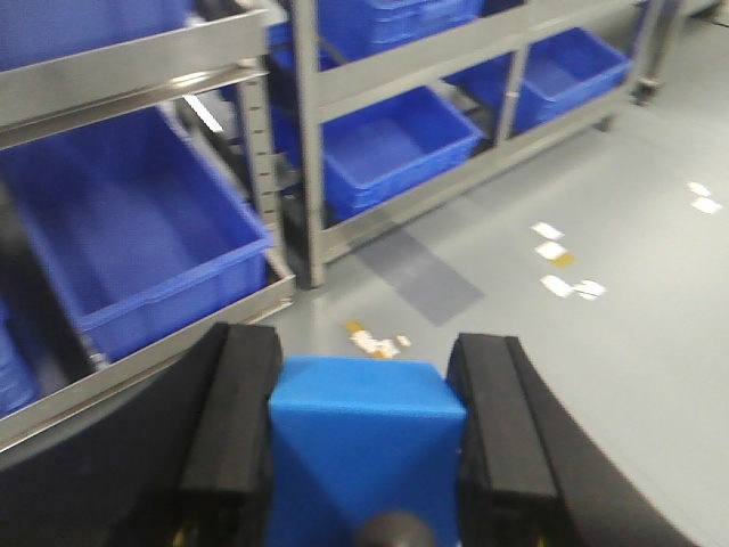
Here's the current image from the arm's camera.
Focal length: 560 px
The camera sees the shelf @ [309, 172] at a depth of 53.0 inches.
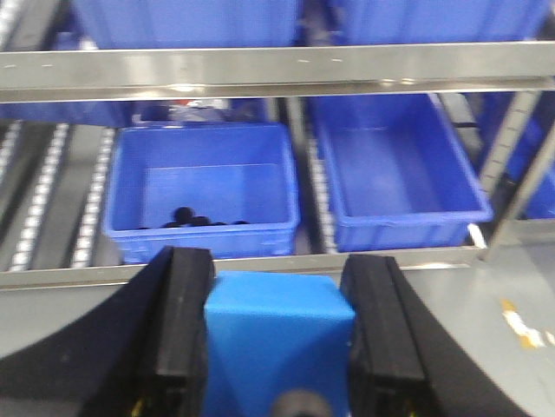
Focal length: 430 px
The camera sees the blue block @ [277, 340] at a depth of 3.9 inches.
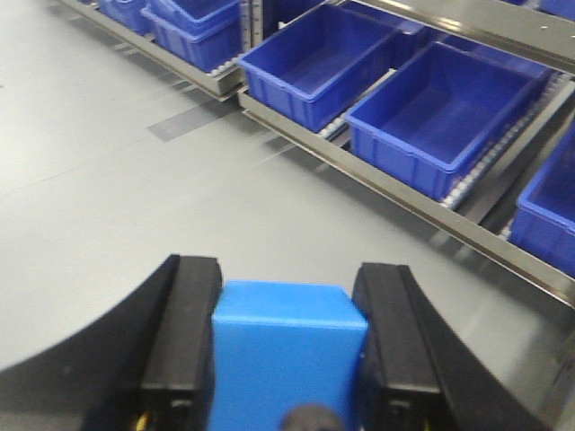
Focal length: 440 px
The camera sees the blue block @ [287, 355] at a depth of 4.0 inches.
